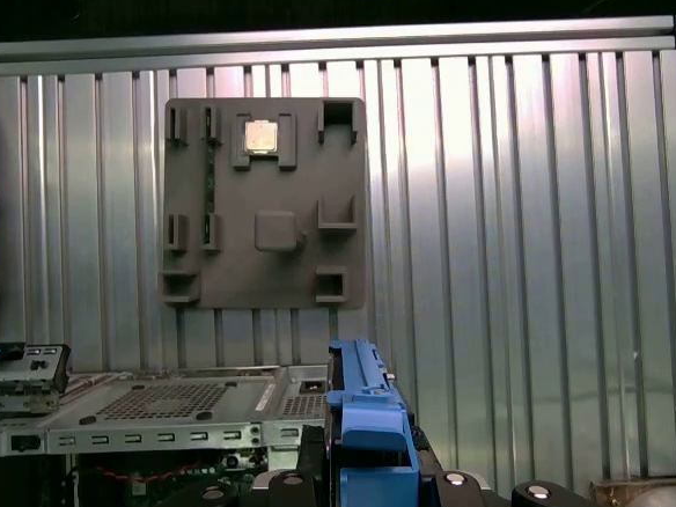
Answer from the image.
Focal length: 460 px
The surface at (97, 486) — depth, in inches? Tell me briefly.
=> Maybe 16.1 inches.
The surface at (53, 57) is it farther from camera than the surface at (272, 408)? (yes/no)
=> yes
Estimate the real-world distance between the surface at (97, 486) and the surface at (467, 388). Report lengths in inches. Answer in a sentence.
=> I get 14.3 inches.
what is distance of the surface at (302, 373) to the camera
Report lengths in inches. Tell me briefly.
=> About 18.0 inches.
